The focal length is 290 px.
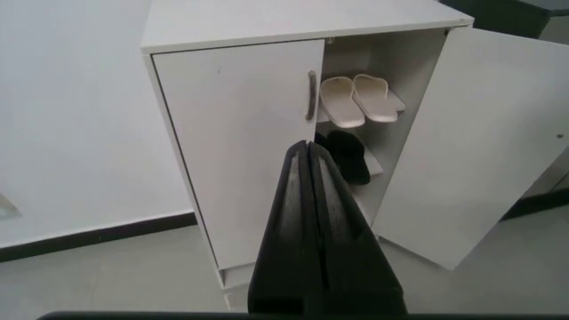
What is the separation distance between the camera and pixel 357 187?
109.9 centimetres

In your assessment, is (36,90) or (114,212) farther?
(114,212)

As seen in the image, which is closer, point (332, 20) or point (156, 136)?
point (332, 20)

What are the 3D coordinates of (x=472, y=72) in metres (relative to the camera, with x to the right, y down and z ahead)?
(0.380, -0.180, 0.568)

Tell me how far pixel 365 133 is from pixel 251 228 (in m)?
0.493

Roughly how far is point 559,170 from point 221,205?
136.5 centimetres

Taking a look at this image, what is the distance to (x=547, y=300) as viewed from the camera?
1.044 metres

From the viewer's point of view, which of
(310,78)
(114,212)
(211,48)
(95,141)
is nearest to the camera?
(211,48)

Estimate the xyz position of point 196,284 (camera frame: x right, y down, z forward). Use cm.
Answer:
(-30.4, 44.0, 104.6)

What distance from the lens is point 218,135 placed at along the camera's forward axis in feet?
1.835

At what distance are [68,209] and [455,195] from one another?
1221 millimetres

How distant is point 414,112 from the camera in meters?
0.695

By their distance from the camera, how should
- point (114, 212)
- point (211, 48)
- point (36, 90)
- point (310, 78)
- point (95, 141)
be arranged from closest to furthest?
point (211, 48) < point (310, 78) < point (36, 90) < point (95, 141) < point (114, 212)

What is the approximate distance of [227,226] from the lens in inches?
30.22

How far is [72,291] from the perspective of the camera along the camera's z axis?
101.7 cm

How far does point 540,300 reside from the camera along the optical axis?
1.043 m

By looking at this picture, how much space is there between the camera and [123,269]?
107.1 centimetres

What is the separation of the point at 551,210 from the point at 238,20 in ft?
5.295

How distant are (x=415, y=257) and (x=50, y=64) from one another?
52.14 inches

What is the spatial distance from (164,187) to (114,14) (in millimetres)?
571

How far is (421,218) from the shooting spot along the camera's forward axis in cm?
85.6

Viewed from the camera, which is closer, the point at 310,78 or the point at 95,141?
the point at 310,78

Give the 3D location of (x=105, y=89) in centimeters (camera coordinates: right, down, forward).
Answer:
(-46.0, -19.3, 75.8)
